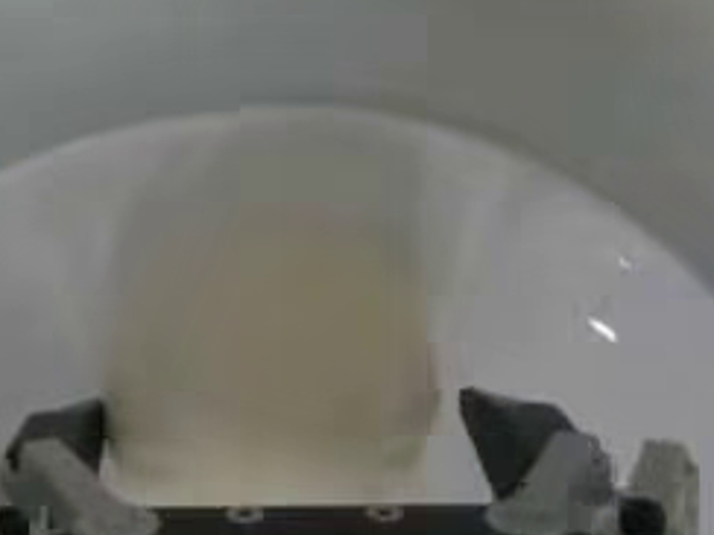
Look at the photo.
Prompt: Please compute the straight-line distance between pixel (x=466, y=363) and the small cream-white round dough bun @ (x=270, y=323). Answer in cm. Use a full sentence.
Response: The distance from pixel (x=466, y=363) to the small cream-white round dough bun @ (x=270, y=323) is 5.2 centimeters.

Prompt: Please compute the straight-line distance between pixel (x=586, y=182) and pixel (x=238, y=244). Answer in cm. Use a full sentence.
Response: The distance from pixel (x=586, y=182) to pixel (x=238, y=244) is 10.1 centimeters.

Prompt: Please compute the straight-line distance between pixel (x=291, y=366) and pixel (x=487, y=217). Answer in cm. Use a full sentence.
Response: The distance from pixel (x=291, y=366) to pixel (x=487, y=217) is 6.0 centimeters.

